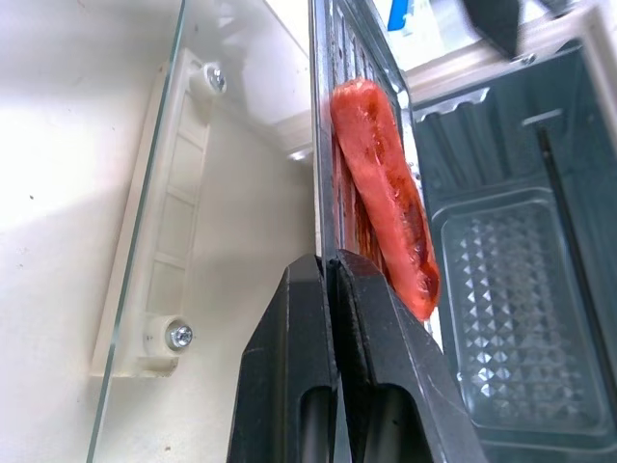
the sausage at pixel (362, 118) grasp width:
0.019 m
